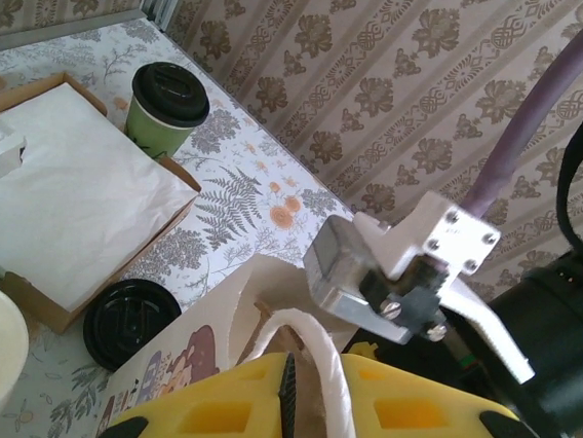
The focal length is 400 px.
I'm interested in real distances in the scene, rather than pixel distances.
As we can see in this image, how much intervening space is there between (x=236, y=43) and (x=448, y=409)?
2.486 feet

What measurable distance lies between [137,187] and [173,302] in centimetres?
13.8

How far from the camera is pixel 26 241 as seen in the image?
14.33 inches

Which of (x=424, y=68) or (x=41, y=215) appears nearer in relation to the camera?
(x=41, y=215)

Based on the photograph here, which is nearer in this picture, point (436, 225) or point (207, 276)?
point (436, 225)

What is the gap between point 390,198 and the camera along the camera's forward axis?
757 mm

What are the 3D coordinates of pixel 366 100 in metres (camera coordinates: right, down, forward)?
(0.128, -0.201, 0.676)

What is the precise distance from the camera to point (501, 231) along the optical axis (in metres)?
0.697

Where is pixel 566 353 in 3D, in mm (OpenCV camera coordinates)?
(101, 49, 141)

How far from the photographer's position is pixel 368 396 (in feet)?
0.227

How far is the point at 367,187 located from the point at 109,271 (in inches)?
20.11

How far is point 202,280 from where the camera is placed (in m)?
0.491

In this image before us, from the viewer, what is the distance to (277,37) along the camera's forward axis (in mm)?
686

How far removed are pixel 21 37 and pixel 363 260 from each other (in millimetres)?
619

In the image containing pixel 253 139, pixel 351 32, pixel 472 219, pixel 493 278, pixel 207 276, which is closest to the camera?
pixel 472 219

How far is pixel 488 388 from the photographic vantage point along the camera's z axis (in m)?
0.137

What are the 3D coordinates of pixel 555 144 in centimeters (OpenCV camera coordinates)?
(40.0, -11.3, 58.6)

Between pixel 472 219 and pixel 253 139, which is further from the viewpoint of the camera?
pixel 253 139

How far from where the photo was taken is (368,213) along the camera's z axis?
31.38 inches

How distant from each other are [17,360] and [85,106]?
0.336 metres

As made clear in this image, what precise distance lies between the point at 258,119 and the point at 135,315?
49.9cm

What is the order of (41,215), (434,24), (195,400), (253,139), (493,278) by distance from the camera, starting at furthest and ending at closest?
(493,278), (253,139), (434,24), (41,215), (195,400)

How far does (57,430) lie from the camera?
341 millimetres
